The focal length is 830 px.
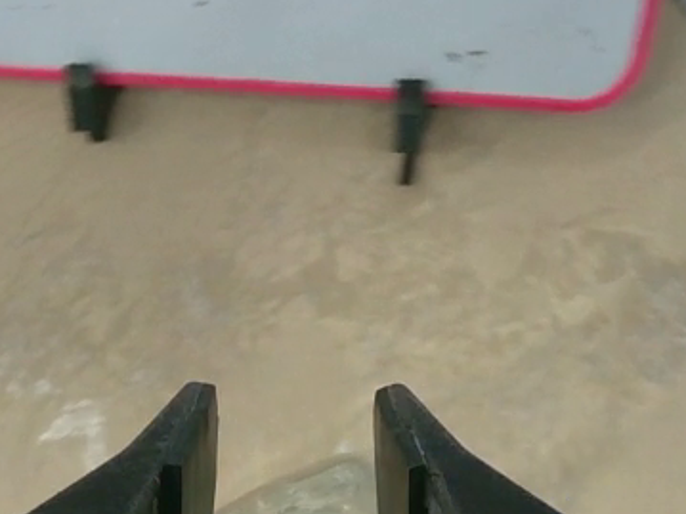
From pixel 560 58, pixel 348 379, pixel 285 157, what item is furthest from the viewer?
pixel 285 157

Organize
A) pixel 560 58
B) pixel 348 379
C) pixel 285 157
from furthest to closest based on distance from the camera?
1. pixel 285 157
2. pixel 348 379
3. pixel 560 58

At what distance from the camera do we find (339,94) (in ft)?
1.24

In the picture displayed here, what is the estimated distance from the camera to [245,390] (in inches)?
14.78

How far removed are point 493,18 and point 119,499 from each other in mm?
296

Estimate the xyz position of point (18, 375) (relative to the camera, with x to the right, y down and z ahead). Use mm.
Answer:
(-154, 56, 384)

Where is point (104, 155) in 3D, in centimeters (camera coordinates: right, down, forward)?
(-11.8, -4.9, 40.9)

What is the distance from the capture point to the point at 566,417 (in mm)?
363

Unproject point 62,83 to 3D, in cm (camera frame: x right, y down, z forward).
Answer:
(-14.3, -8.8, 42.0)

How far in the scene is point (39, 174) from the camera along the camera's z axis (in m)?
0.41

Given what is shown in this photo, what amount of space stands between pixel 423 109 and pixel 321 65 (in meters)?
0.05

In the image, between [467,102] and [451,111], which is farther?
[451,111]

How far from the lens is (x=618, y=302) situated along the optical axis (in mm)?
375

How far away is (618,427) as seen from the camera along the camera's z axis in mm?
361

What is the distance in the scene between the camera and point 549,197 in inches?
15.31

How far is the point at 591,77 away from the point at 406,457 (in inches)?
11.01

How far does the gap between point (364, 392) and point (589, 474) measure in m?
0.10

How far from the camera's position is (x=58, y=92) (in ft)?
1.38

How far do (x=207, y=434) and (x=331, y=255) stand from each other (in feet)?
0.86

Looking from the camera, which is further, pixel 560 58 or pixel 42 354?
pixel 42 354

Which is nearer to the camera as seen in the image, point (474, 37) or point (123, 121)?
point (474, 37)

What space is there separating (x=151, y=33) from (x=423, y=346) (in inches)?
7.29

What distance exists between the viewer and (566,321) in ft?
1.23
